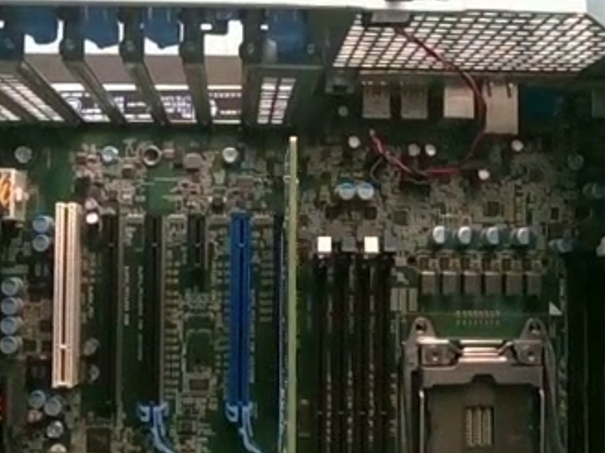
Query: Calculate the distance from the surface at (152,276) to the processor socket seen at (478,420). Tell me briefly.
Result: approx 0.171 m
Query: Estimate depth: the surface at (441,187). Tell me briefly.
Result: 0.364 m.
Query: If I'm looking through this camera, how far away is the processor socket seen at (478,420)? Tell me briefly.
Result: 0.354 m, roughly.
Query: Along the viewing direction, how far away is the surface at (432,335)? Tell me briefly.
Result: 0.357 m.
